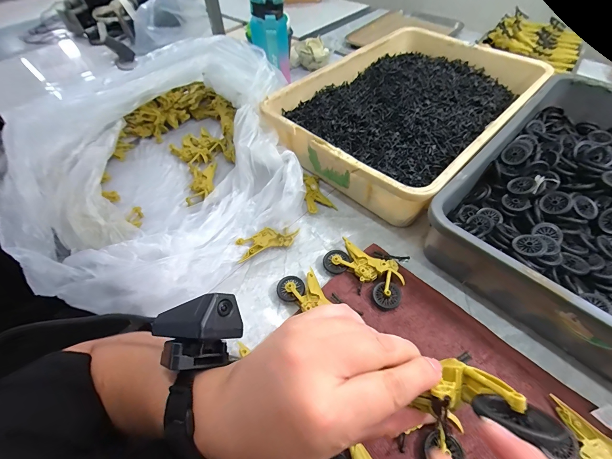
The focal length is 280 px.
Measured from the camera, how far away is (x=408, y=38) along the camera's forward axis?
0.708 meters

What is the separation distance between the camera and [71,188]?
17.39 inches

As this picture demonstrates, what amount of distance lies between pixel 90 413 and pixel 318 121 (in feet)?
1.696

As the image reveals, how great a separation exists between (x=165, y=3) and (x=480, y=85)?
0.885m

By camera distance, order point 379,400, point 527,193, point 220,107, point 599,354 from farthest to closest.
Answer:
point 220,107, point 527,193, point 599,354, point 379,400

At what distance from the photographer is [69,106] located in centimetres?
45.8

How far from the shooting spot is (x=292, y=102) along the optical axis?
1.870 feet

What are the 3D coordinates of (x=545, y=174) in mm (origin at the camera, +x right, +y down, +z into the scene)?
(376, -87, 447)

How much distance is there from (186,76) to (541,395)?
71.0 centimetres

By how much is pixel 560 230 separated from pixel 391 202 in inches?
9.25

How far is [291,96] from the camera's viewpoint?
56.5 centimetres

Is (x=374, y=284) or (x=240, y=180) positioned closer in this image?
(x=374, y=284)

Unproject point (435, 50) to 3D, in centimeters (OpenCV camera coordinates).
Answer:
(32.3, -44.9, 71.4)

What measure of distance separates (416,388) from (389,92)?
23.16 inches

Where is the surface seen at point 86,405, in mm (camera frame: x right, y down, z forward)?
(-167, 134, 217)

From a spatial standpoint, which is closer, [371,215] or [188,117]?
[371,215]

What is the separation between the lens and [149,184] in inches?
21.34

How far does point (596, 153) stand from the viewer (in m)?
0.450

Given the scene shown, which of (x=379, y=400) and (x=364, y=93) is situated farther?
(x=364, y=93)

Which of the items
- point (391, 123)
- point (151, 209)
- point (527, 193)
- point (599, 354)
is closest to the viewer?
point (599, 354)

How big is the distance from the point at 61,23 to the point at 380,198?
1.327 metres

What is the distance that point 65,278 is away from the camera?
38.4cm

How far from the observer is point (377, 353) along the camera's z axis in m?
0.147
